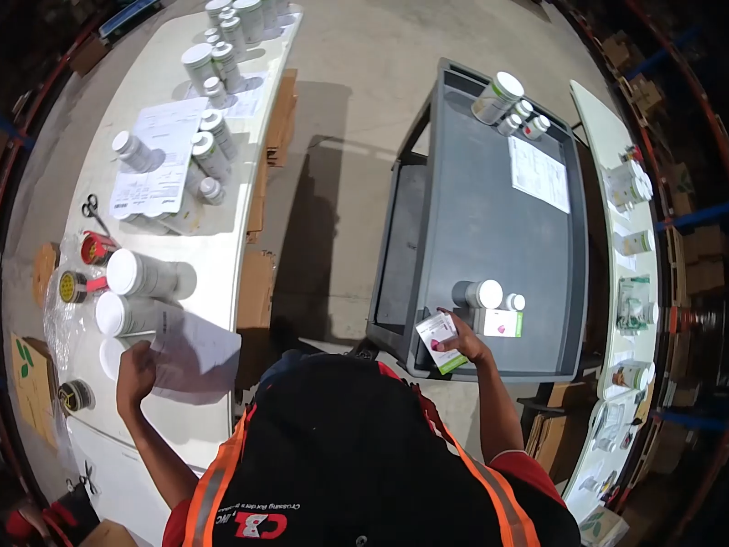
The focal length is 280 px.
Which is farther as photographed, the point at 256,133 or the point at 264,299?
the point at 264,299

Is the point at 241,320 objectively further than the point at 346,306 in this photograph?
No

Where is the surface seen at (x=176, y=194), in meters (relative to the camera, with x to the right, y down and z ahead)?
(-0.379, -0.163, 0.461)

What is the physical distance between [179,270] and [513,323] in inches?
34.65

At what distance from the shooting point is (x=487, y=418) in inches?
17.98

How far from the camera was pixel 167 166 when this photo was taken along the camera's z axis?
0.46 m

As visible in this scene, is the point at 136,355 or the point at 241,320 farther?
the point at 241,320

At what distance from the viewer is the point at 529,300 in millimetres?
795

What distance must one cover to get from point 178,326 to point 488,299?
688mm

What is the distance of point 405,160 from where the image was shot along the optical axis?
1.26 m

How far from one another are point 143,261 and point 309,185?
3.442ft

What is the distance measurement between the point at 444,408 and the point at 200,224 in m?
1.50

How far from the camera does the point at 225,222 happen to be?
0.65 m

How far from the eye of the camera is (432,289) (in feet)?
2.36

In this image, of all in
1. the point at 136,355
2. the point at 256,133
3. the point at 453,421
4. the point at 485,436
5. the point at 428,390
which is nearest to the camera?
the point at 136,355

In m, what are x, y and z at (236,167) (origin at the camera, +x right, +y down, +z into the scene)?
(-0.346, -0.292, 0.669)

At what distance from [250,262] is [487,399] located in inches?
33.35

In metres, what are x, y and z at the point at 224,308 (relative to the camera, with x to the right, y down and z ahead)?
(-0.346, 0.089, 0.634)

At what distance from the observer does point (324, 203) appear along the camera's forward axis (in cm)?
141.0

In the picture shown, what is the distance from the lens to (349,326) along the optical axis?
139.9 cm

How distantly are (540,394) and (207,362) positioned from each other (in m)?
1.88

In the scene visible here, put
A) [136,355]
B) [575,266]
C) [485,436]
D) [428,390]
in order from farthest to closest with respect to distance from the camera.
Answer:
[428,390], [575,266], [485,436], [136,355]

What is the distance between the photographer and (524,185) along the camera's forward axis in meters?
0.79
